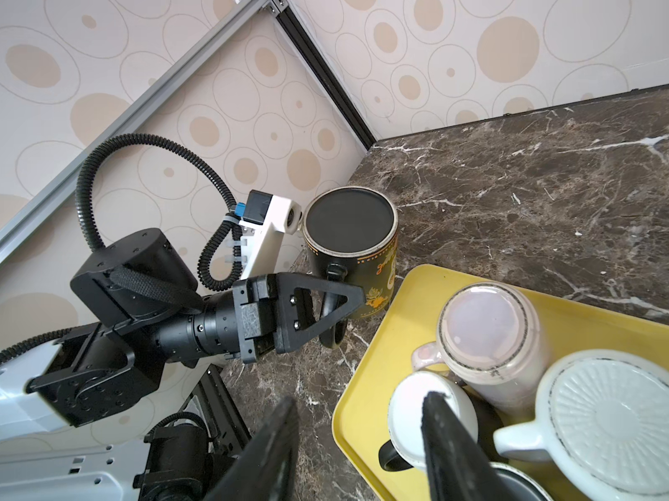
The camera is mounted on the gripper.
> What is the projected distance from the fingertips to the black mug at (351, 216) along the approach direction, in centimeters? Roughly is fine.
Roughly 22 cm.
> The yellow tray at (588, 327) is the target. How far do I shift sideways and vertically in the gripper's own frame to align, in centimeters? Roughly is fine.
The gripper should go 23 cm right and 11 cm down.
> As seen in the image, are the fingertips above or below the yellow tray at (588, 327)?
In the image, the fingertips are below the yellow tray at (588, 327).
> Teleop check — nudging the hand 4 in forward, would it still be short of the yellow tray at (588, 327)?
Yes.
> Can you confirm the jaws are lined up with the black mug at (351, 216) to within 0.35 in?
No.
